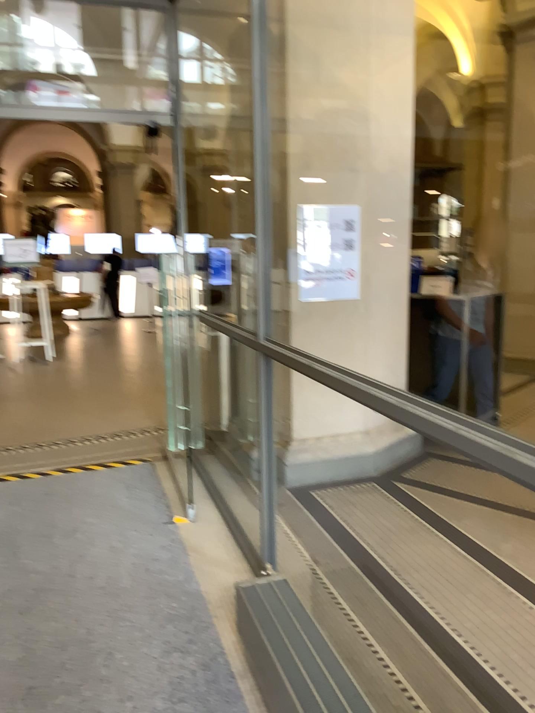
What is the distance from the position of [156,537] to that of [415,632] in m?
1.49

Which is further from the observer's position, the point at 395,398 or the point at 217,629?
the point at 217,629

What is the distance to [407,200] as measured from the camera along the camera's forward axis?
4.37 m

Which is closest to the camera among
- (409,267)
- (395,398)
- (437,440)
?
(437,440)

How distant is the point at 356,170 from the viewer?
3.85m

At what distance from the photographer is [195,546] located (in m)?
3.09

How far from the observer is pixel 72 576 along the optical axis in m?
2.82

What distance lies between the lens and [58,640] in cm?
235

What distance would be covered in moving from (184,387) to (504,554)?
1935mm

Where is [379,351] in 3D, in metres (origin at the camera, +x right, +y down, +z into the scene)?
(0.79, -0.02, 4.25)

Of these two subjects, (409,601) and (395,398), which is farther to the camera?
(409,601)

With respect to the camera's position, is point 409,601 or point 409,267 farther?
point 409,267

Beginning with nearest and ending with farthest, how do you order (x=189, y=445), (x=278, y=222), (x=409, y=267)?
(x=189, y=445)
(x=278, y=222)
(x=409, y=267)

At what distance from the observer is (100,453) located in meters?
4.55

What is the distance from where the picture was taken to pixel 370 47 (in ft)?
12.4

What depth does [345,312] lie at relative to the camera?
13.0 ft

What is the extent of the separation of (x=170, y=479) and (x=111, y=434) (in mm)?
1257

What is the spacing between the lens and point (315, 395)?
3988 mm

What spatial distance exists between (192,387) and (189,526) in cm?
79

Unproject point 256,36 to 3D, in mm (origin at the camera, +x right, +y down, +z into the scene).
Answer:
(-78, -2017, 3754)

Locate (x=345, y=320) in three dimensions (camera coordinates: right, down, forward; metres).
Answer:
(0.52, -0.23, 3.98)

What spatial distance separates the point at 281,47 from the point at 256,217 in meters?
1.15

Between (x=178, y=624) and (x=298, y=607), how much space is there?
2.17ft
